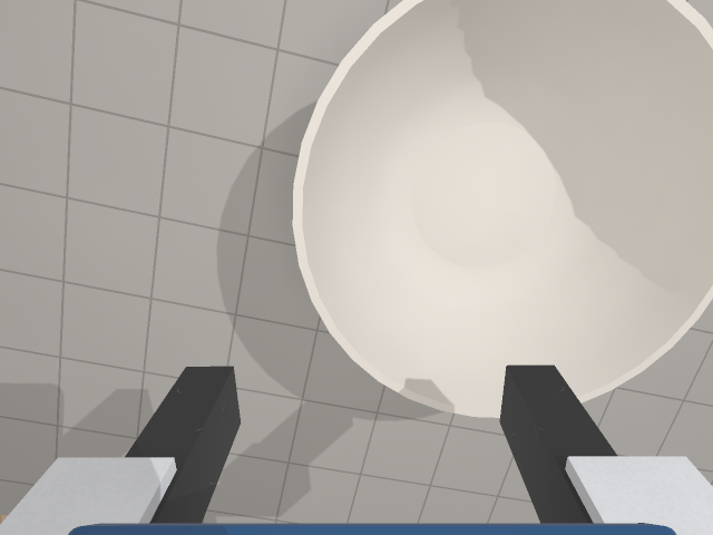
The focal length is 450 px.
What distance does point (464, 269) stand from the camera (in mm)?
194

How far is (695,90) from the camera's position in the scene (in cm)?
14.1

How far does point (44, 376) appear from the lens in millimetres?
210

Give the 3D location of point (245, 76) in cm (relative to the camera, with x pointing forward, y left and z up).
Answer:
(17.4, 4.2, 7.3)

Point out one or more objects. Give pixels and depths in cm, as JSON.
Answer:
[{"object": "bowl", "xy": [523, 192], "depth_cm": 18.5}]

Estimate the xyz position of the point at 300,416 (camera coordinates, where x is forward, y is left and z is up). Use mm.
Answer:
(219, 27, -72)

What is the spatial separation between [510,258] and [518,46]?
0.082 metres

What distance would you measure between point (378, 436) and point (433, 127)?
147 mm

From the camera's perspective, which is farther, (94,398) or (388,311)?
(94,398)

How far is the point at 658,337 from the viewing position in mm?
159

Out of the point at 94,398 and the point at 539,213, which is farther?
the point at 94,398

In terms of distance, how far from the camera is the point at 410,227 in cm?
18.8

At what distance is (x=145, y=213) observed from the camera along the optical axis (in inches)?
7.44

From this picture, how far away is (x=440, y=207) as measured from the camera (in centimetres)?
18.6

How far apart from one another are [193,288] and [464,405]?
0.402ft

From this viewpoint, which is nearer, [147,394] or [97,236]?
[97,236]

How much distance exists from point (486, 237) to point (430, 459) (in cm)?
11.7

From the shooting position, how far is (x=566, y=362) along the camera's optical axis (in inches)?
6.81
